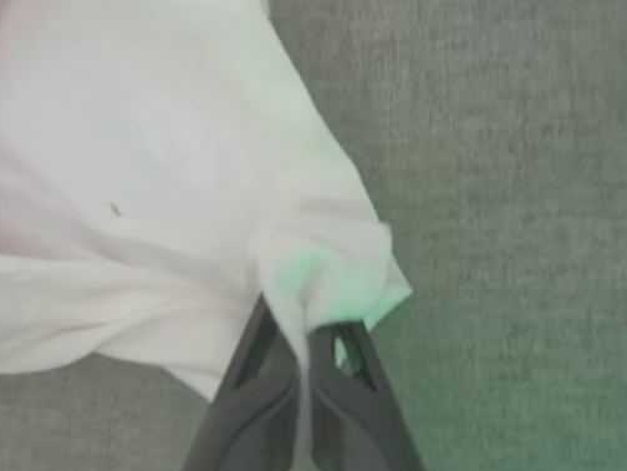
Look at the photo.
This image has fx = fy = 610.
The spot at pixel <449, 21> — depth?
13.7cm.
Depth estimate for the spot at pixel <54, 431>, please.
14.5cm.
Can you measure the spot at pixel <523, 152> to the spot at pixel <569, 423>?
5.2cm.
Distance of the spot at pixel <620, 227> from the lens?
11.9cm.
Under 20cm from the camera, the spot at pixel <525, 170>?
Yes.
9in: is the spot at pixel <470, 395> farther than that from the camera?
No.
